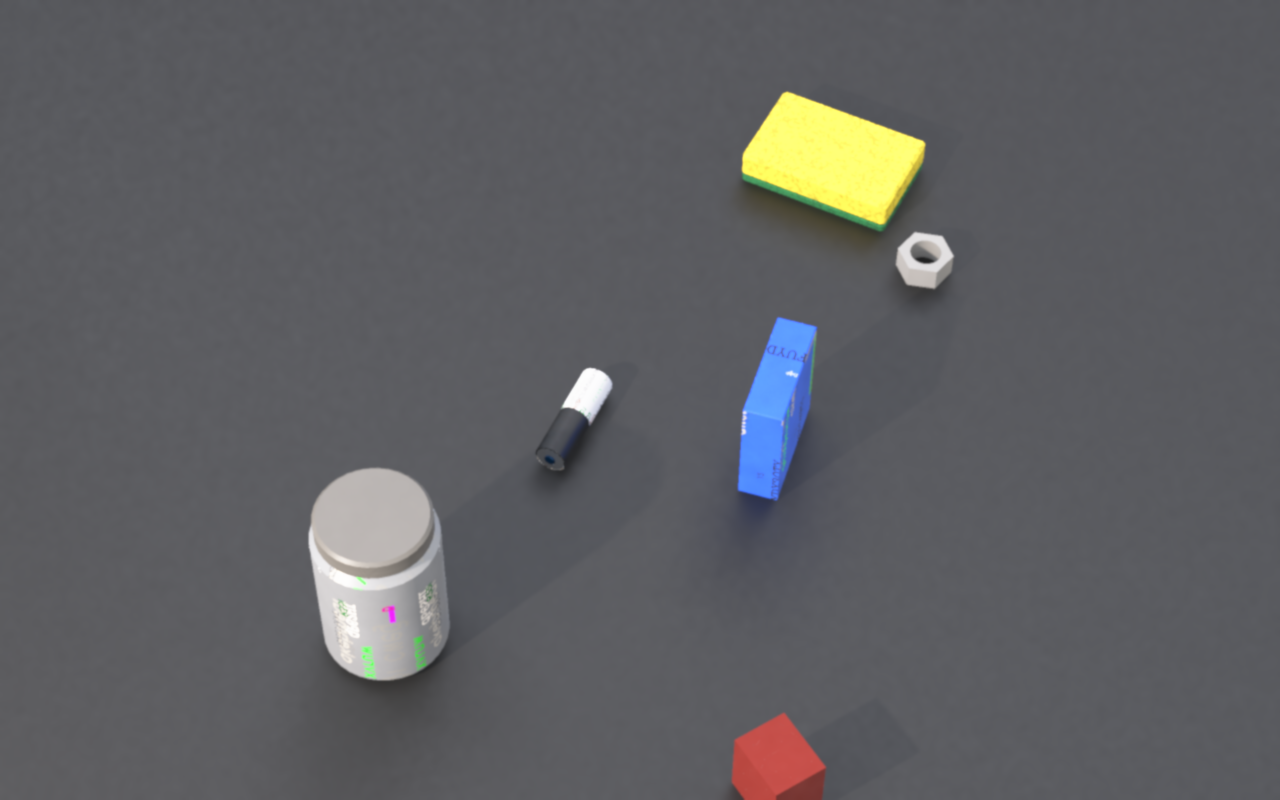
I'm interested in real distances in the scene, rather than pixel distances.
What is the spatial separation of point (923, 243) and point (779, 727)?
0.411 meters

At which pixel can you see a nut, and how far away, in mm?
(927, 250), 1768 mm

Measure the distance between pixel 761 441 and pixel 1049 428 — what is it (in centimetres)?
20.4

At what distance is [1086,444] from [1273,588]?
150 millimetres

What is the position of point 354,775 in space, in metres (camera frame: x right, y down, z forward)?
(-0.166, 0.218, 1.528)

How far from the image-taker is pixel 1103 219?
1795mm

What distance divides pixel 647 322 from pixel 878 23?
328 mm

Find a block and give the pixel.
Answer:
(777,764)

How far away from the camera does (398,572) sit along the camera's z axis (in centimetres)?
148.3

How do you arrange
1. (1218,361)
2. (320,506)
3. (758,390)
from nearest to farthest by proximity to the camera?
(320,506) → (758,390) → (1218,361)

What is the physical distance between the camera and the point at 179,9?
1915 millimetres

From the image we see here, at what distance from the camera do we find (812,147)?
5.906 ft

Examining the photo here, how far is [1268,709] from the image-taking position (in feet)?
5.115

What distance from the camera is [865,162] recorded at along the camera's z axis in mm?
1792

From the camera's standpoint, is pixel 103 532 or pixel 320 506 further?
pixel 103 532

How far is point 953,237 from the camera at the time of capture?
5.855 ft

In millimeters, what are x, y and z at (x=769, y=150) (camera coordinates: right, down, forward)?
(88, -170, 1798)

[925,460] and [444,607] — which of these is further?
[925,460]

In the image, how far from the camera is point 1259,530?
1638 mm
